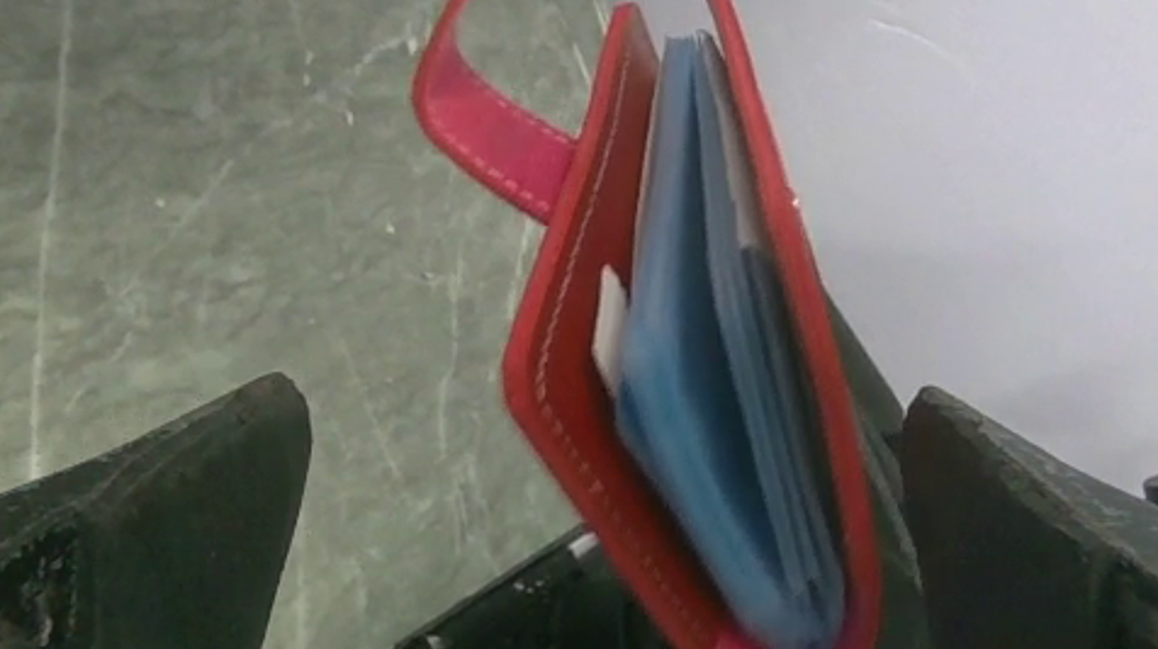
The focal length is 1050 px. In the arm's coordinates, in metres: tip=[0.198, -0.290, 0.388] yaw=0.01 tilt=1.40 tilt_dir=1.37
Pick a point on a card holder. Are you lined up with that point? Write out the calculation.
Card holder: pixel (565, 173)
Where the gripper would land if it went straight down: (601, 394)
Error right in the picture ≈ -0.012 m
Error up in the picture ≈ 0.030 m
Picture right, in the arm's axes = (cos(yaw), sin(yaw)) = (cos(0.01), sin(0.01)) = (1.000, 0.010)
Picture up, in the arm's axes = (-sin(yaw), cos(yaw)) = (-0.010, 1.000)
Move = error right × picture right + error up × picture up = -0.012 × (1.000, 0.010) + 0.030 × (-0.010, 1.000) = (-0.012, 0.030) m
New position = tip + move = (0.198, -0.290) + (-0.012, 0.030) = (0.186, -0.260) m
Distance to move = √((-0.012)² + 0.030²) = 0.032 m
Lined up (within 0.02 m)? 0.032 ≥ 0.02, so no
